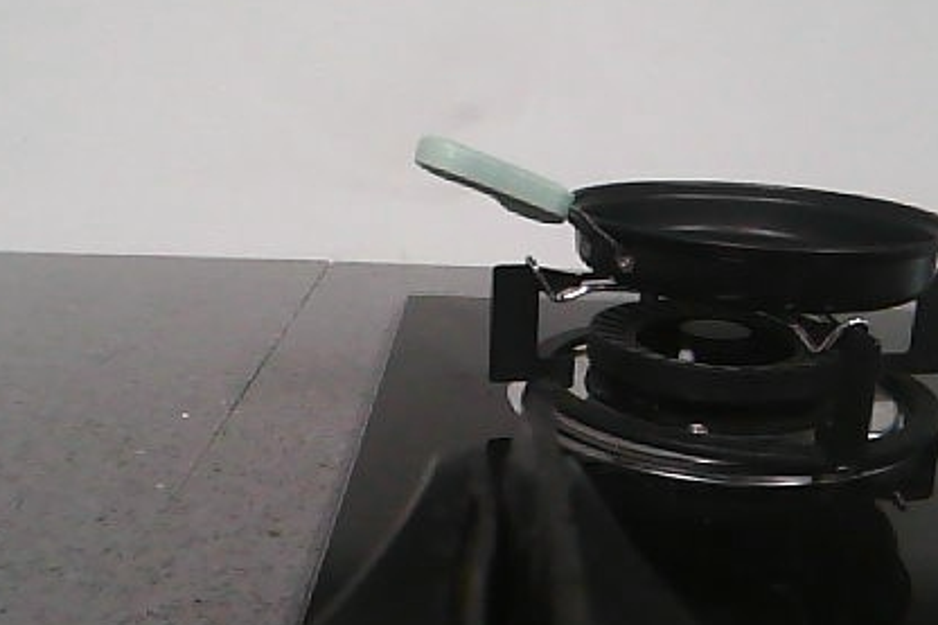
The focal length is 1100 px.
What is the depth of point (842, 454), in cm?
40.4
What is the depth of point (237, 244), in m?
0.742
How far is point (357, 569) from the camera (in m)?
0.343
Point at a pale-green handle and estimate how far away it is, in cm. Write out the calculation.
Position in the image: (490, 177)
Opposite edges: (416, 147), (569, 212)
Size in pixels = √((569 - 416)² + (212 - 147)²) = 166 px
True size ≈ 6.5 cm
Distance = focal length · true size / size in pixels = 1100 · 6.5 / 166 = 43.1 cm
